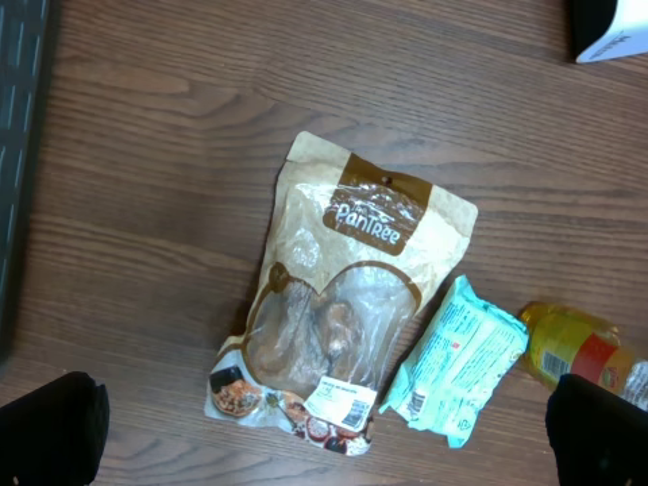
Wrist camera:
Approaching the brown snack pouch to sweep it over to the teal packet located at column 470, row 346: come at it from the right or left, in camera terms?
left
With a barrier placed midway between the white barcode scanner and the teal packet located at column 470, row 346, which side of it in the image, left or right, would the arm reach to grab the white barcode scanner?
right
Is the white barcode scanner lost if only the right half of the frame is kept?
no
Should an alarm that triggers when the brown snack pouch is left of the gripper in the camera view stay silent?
yes
